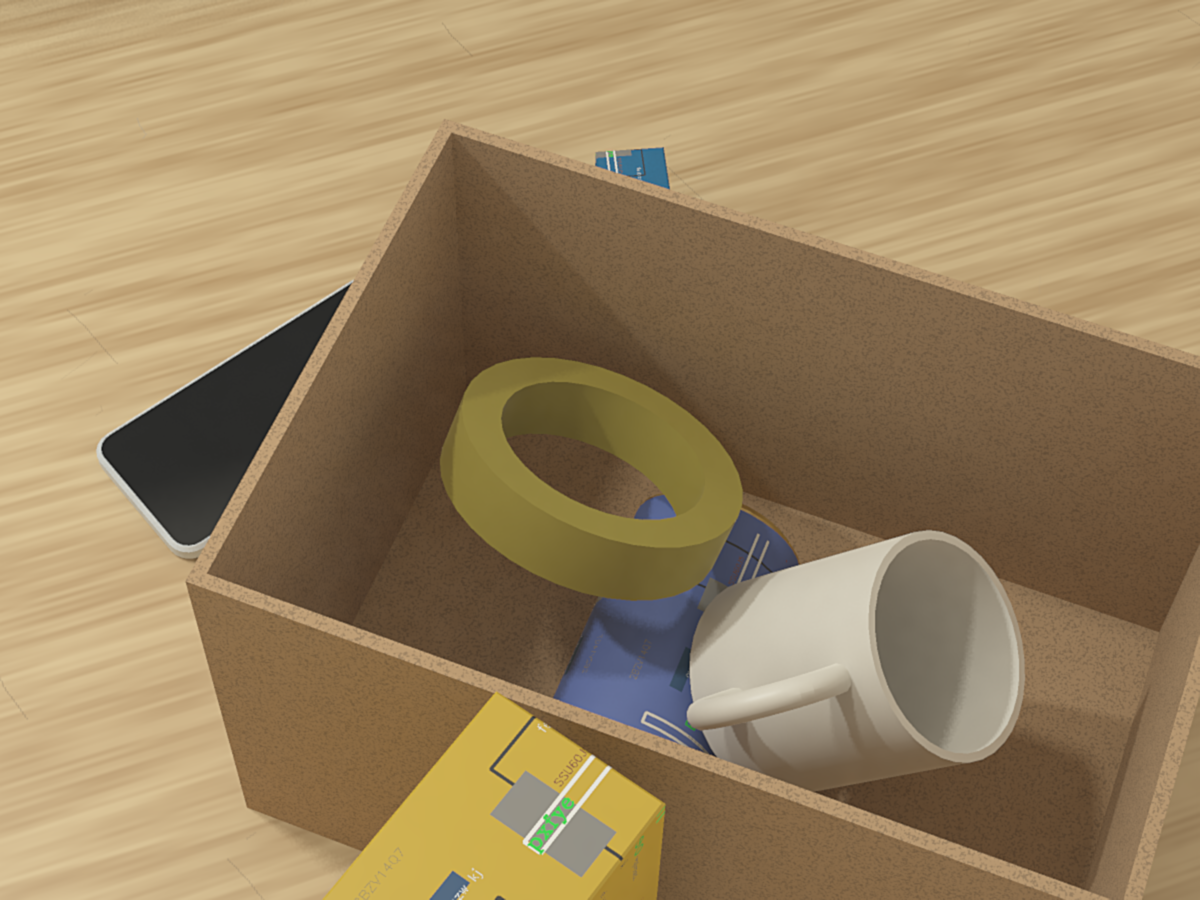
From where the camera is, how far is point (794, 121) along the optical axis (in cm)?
104.8

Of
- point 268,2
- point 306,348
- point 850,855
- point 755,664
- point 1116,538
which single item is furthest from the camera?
point 268,2

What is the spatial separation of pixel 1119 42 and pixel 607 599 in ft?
1.32

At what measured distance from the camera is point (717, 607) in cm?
82.6

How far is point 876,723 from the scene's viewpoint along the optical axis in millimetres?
764

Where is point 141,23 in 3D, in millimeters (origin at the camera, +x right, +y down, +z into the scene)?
(-209, -195, 1073)

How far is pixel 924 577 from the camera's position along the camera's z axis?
821 millimetres

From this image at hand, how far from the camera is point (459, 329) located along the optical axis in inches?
36.07

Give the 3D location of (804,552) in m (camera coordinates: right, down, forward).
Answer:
(0.080, 0.040, 0.925)

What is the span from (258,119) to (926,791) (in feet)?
1.39

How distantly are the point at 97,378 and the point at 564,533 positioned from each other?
0.912 feet

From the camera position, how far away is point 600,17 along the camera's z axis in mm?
1080

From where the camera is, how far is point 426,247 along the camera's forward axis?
83.7cm

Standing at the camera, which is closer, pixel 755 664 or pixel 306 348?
pixel 755 664

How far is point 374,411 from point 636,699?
0.14 m

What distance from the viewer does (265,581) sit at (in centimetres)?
78.4

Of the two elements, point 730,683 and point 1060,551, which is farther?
point 1060,551
